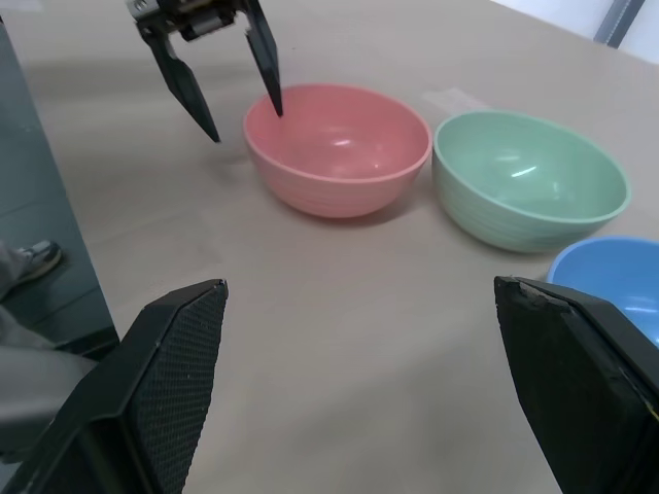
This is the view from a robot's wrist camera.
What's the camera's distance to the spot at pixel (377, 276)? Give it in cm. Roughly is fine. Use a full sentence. The estimated depth of the spot at pixel (377, 276) from the camera is 26 cm.
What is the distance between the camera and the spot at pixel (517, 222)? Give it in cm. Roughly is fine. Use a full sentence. The spot at pixel (517, 222) appears at a camera distance of 25 cm.
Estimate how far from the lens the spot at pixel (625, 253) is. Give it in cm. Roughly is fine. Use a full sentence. The z-distance from the camera to the spot at pixel (625, 253) is 23 cm.
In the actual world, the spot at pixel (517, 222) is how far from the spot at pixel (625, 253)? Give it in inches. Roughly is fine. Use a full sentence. The spot at pixel (517, 222) and the spot at pixel (625, 253) sit about 2 in from each other.
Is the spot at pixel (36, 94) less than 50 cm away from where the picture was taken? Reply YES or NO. YES
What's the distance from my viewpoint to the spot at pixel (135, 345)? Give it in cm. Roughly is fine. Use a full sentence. The z-distance from the camera to the spot at pixel (135, 345) is 7 cm.
